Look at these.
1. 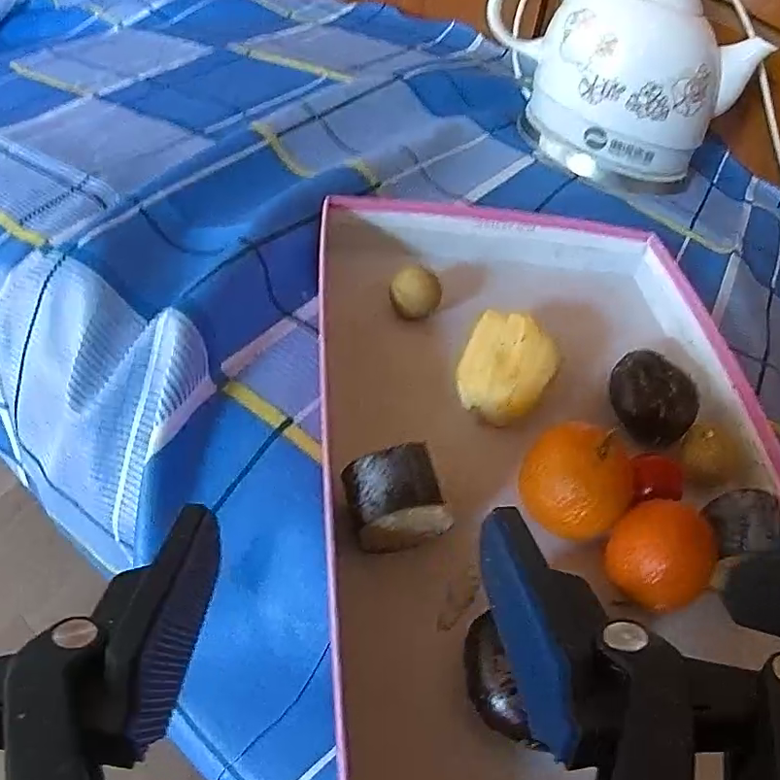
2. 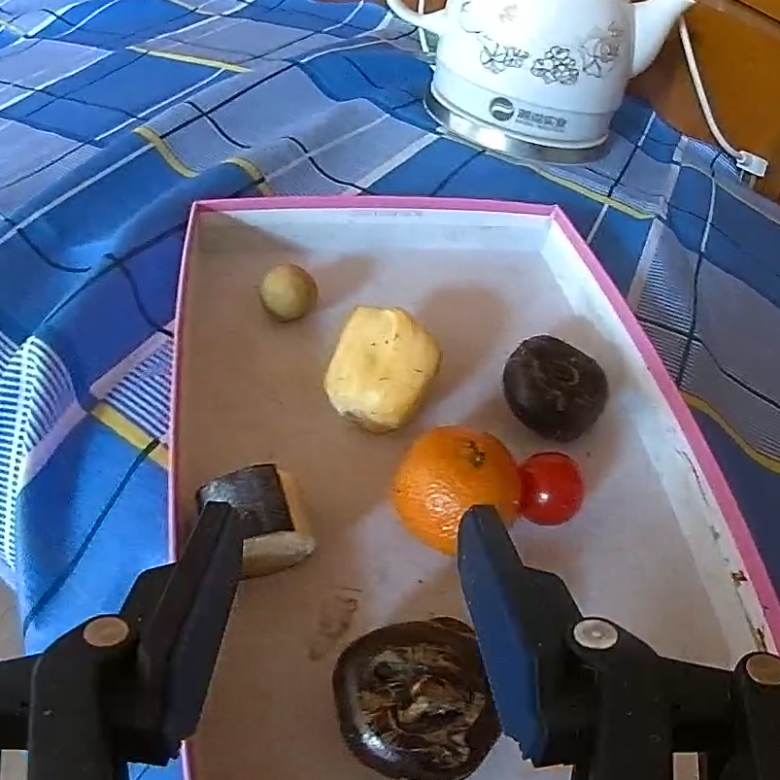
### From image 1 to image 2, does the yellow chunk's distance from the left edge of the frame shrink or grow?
shrink

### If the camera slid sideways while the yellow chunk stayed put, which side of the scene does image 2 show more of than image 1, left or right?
right

